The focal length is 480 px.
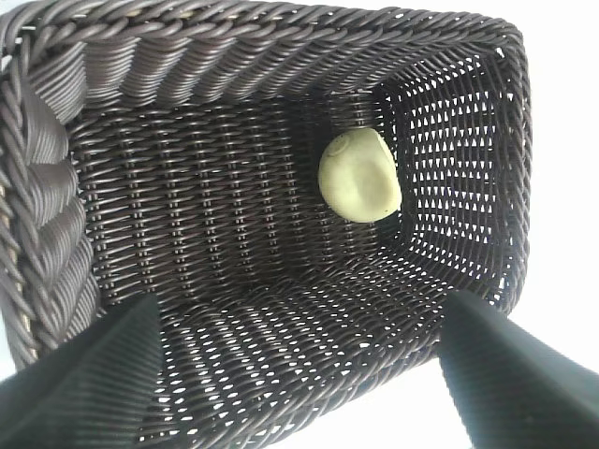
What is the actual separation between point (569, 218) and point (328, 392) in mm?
440

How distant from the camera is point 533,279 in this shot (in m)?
0.531

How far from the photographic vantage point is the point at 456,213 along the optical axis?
34.5cm

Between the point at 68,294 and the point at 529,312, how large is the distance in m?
0.484

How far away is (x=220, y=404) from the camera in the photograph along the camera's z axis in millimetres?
223

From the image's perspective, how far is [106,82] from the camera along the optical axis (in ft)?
0.715

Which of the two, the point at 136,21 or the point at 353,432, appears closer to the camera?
the point at 136,21

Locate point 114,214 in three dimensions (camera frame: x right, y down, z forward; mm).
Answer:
(-107, 1, 273)

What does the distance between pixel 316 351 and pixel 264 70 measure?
15.3 cm

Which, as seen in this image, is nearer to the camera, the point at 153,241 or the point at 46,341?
the point at 46,341

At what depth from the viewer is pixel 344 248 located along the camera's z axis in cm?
36.6

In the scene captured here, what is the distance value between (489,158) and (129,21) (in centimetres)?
23.2

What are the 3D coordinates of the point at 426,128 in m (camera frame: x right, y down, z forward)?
(0.087, -0.060, 0.348)

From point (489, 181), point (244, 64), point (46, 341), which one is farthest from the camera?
point (489, 181)

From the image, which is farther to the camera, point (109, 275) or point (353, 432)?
point (353, 432)

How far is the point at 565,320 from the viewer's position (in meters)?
0.569

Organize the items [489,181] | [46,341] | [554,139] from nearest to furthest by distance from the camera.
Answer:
[46,341]
[489,181]
[554,139]

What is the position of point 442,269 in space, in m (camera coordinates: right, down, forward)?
(0.100, 0.042, 0.353)

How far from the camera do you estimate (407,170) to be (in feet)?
1.222

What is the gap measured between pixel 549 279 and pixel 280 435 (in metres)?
0.434

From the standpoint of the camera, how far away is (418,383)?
0.444 m

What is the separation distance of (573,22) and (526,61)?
0.301 meters

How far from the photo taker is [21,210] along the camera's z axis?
0.158 metres
